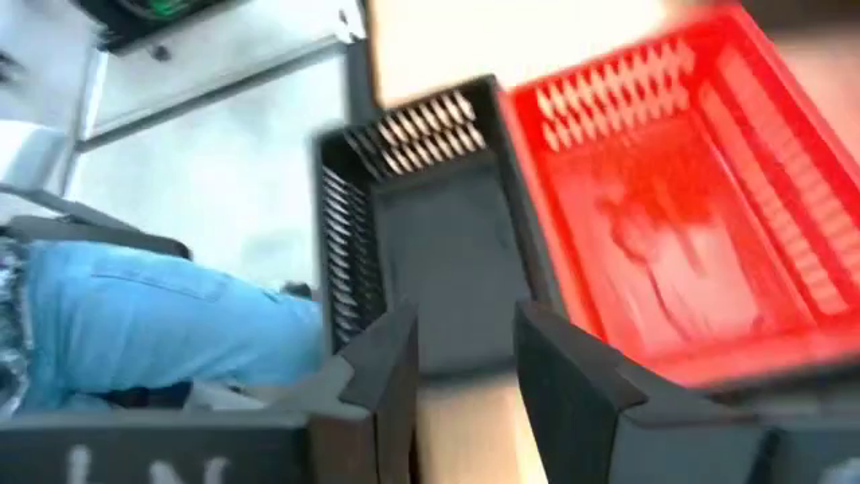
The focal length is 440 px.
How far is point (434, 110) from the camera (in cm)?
27.3
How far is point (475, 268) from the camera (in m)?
0.249
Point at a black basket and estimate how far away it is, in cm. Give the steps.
Pixel: (432, 239)
Edge pixels: (388, 110), (460, 374)
Apparent size = √((460 - 388)² + (374 - 110)²) = 274 px
Physical size ≈ 16.4 cm
Distance = focal length × physical size / apparent size = 440 × 16.4 / 274 = 26.3 cm
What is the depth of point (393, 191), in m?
0.288
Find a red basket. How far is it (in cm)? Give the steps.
Pixel: (691, 168)
Edge pixels: (648, 40), (755, 376)
Apparent size = √((755 - 648)² + (376 - 40)²) = 353 px
Physical size ≈ 18.0 cm
Distance = focal length × physical size / apparent size = 440 × 18.0 / 353 = 22.4 cm
